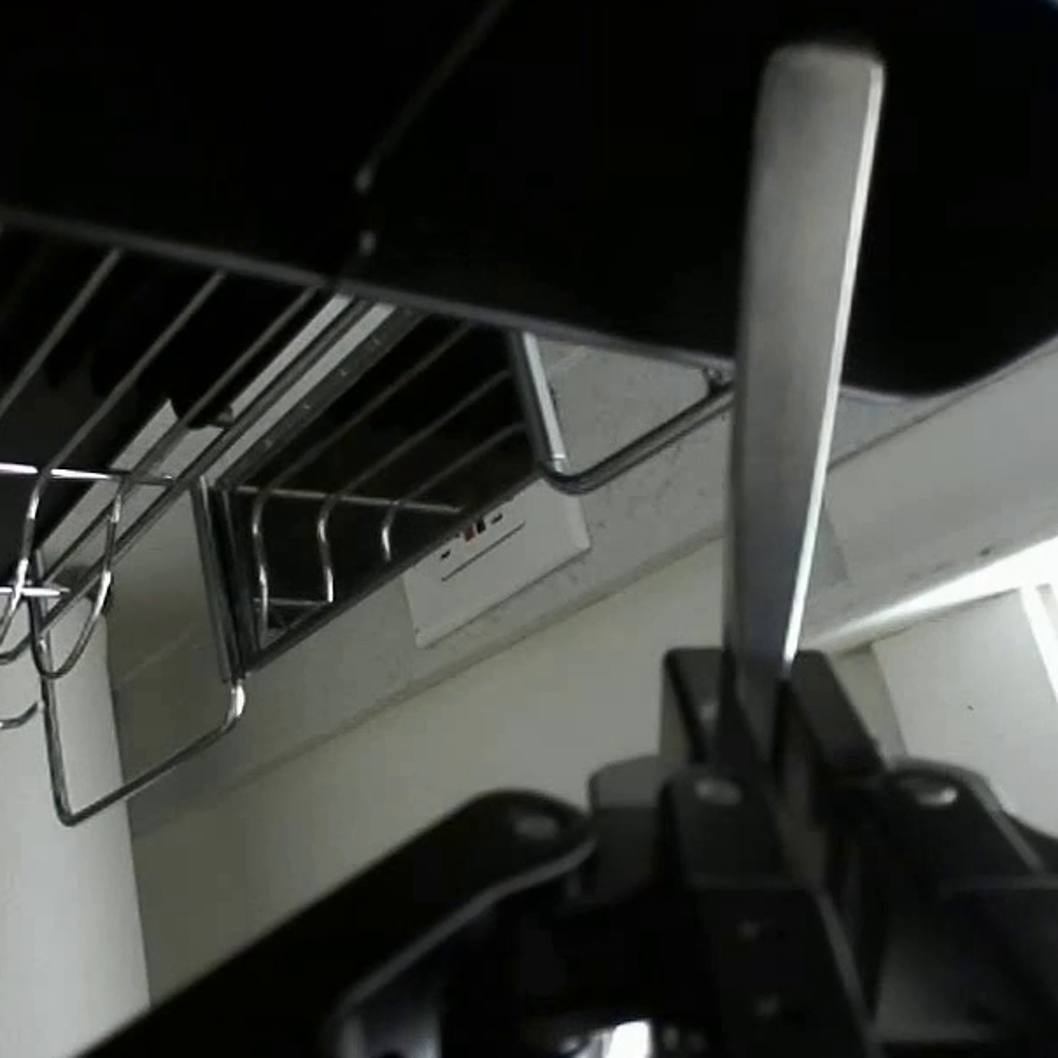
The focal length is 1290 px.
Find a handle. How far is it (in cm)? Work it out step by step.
Pixel: (799, 281)
Opposite edges: (738, 350), (842, 365)
Span in pixels = sqrt((842 - 738)^2 + (365 - 350)^2) = 105 px
True span: about 1.1 cm
Depth = focal length * true span / span in pixels = 1290 * 1.1 / 105 = 13.5 cm
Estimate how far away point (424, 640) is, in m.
0.637
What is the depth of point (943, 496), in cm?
42.8
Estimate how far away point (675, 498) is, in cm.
52.4
